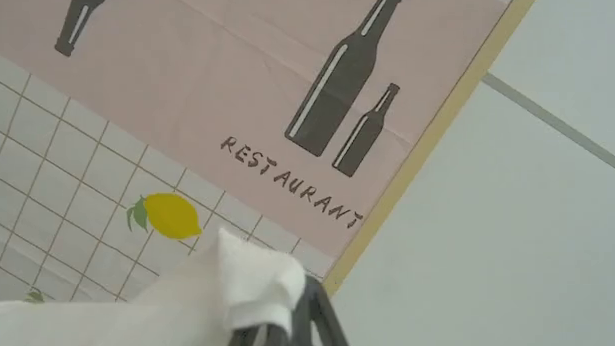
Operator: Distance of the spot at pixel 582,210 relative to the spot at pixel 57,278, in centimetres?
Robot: 70.4
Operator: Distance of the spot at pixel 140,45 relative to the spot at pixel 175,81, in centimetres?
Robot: 5.1
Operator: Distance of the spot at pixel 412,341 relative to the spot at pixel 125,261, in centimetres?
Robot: 44.9
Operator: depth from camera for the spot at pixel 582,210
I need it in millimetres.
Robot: 711
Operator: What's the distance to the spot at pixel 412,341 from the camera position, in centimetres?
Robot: 74.2
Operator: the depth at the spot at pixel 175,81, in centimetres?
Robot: 52.7
